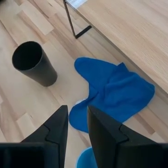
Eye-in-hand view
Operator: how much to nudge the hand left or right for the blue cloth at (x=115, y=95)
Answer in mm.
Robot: 111 millimeters to the right
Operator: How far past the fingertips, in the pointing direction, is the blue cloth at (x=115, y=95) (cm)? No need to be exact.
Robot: around 24 centimeters
